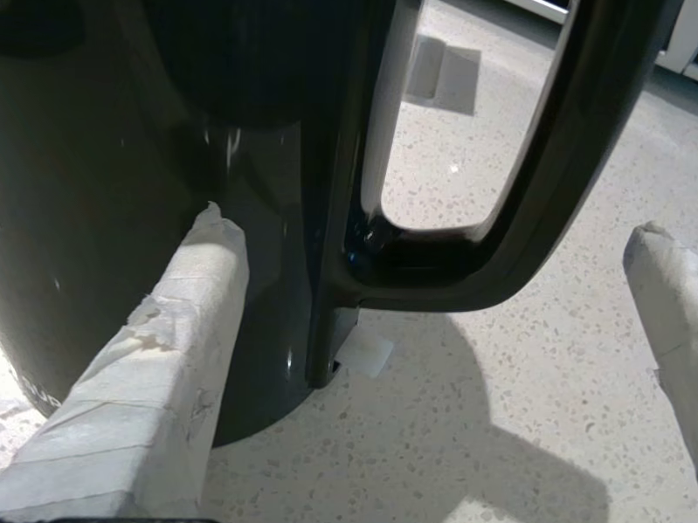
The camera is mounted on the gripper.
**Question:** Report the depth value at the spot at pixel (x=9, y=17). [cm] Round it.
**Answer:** 10 cm

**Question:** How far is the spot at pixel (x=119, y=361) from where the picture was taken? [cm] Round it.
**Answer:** 8 cm

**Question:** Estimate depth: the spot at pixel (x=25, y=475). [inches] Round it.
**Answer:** 3 in

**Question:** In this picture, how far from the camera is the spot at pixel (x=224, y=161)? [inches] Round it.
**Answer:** 5 in

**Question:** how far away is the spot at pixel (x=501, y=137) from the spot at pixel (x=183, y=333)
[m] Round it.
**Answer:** 0.34 m

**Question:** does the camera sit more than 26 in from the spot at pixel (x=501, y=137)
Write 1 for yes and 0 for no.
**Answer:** 0

